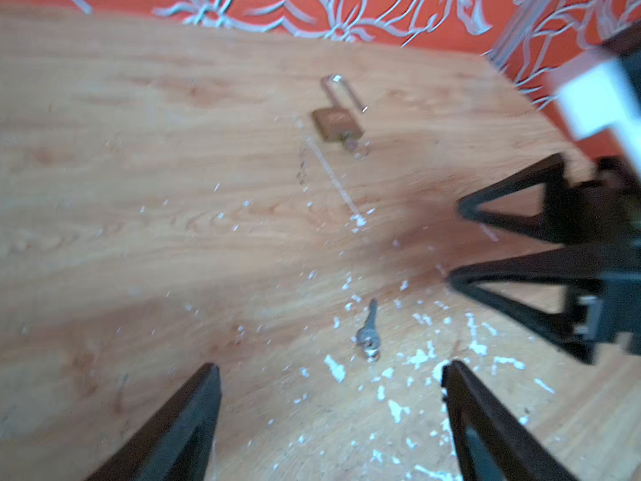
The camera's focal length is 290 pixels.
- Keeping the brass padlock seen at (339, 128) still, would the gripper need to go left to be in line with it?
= No
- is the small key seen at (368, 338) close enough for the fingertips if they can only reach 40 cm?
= Yes
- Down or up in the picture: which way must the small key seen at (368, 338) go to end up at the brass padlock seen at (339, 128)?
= up
